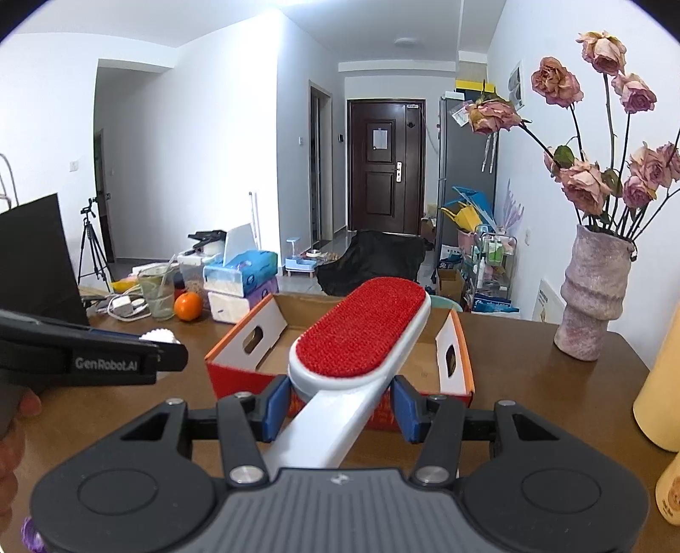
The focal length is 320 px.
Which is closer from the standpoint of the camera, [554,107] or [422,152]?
[554,107]

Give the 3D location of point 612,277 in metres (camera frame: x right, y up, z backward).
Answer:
(0.456, 0.051, -0.386)

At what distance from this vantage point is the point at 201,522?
4.0cm

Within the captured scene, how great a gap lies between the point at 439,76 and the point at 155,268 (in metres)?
4.68

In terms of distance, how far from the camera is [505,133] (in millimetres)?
2120

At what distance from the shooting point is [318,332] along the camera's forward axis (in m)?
0.16

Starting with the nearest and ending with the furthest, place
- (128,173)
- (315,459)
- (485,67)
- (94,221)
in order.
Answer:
1. (315,459)
2. (94,221)
3. (485,67)
4. (128,173)

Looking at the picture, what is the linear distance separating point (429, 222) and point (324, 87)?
232.1 cm

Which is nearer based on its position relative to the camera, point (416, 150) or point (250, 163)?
point (250, 163)

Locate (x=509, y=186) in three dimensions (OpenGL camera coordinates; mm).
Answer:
(1296, 936, -2064)

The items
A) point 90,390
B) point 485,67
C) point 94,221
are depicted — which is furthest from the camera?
point 485,67

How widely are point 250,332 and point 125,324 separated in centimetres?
37.1

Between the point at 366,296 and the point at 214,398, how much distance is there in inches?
13.04

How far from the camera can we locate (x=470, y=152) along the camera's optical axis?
100.47 inches

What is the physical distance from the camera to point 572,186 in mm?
298

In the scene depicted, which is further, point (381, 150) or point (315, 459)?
point (381, 150)

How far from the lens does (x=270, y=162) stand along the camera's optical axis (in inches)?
104.20

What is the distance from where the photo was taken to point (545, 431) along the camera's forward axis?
6.8cm

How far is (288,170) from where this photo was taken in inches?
114.73

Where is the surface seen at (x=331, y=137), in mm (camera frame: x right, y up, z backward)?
(-133, 2299, -3840)

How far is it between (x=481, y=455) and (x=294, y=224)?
3191 millimetres

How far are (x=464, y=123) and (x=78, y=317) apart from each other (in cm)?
311.1

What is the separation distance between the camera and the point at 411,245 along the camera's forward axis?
1754 millimetres
